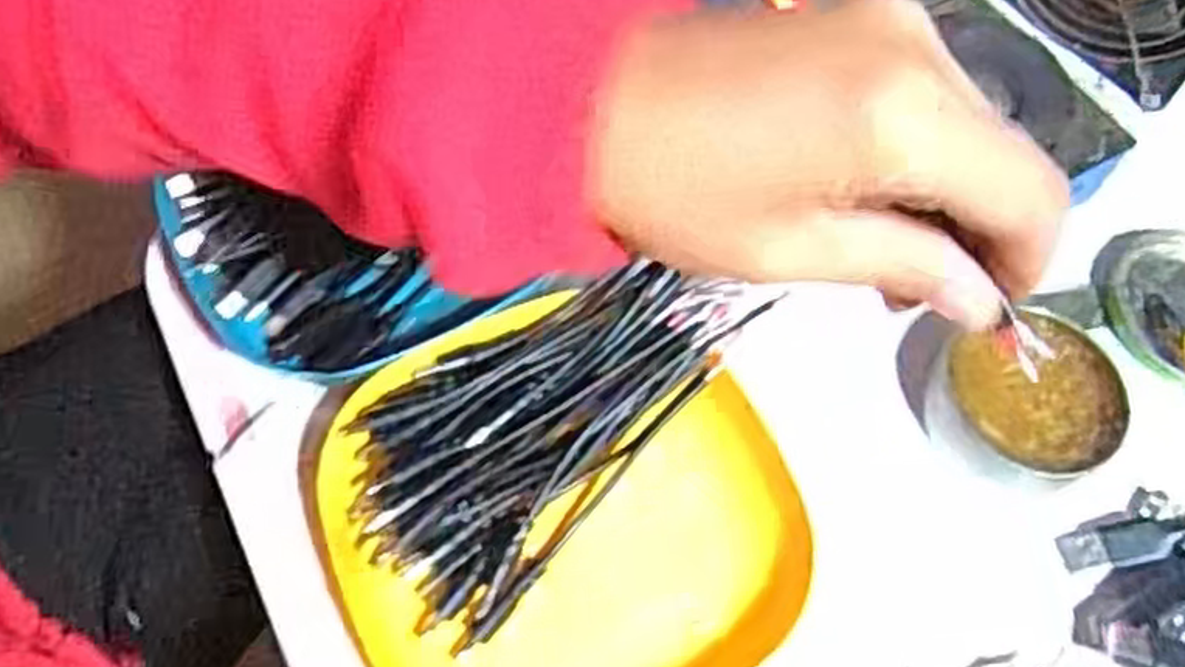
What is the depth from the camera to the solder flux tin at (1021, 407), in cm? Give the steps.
Edges: (938, 400), (1129, 401)
Physical size across the line of sight ≈ 6.8 cm
Size in pixels = √((1129 − 938)² + (401 − 400)²) = 191 px
Focal length ≈ 1080 px
Depth = focal length × physical size / size in pixels = 1080 × 6.8 / 191 = 38.5 cm
